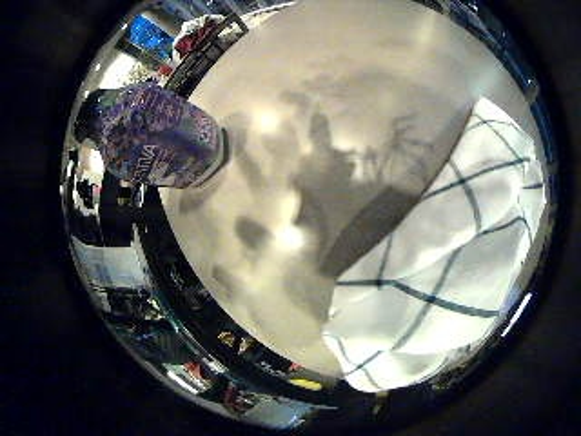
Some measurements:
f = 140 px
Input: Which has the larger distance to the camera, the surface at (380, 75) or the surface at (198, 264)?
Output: The surface at (198, 264)
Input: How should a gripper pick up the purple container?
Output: Grip it gently around the middle of its body and keep it upright as you lift.
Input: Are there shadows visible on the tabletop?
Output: Yes, there are dark shadows on the tabletop.
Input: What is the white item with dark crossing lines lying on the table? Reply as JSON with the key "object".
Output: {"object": "cloth"}
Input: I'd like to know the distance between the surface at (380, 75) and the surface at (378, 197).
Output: 13.6 centimetres
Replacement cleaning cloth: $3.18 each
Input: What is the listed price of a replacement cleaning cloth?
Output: $3.18 each
